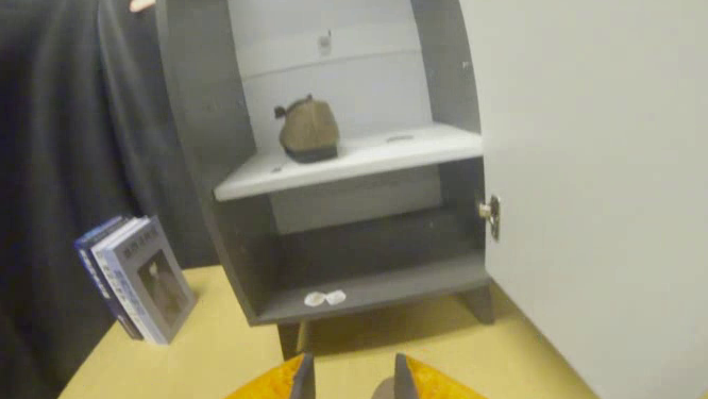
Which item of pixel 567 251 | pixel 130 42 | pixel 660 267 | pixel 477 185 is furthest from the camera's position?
pixel 130 42

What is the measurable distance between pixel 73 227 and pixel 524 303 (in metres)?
0.978

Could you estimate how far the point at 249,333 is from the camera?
60.3 cm

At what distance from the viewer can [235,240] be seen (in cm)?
43.6

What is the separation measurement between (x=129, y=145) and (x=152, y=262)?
1.599ft

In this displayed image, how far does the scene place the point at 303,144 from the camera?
0.414 m

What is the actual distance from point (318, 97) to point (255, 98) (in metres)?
0.120

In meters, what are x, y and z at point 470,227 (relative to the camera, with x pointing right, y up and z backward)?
(0.203, -0.054, -0.582)

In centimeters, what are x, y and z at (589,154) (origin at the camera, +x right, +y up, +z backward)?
(18.8, 4.4, -23.2)

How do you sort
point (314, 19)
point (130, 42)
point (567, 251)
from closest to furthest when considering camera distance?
point (567, 251)
point (314, 19)
point (130, 42)

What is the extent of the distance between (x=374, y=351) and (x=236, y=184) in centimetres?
37.1

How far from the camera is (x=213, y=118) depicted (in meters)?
0.429

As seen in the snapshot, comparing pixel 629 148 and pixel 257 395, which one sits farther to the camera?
pixel 629 148

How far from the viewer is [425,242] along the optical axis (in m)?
0.614

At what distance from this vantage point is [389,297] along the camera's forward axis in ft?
1.532

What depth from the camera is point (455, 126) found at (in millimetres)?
540

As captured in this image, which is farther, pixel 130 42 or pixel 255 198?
pixel 130 42

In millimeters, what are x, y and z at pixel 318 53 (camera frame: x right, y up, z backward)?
(-69, 317, -607)

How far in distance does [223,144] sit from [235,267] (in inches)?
7.64

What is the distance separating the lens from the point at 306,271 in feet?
1.870

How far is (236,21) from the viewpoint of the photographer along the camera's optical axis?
1.860 ft

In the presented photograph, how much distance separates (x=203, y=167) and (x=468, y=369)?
19.13 inches

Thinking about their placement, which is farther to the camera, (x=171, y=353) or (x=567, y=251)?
(x=171, y=353)
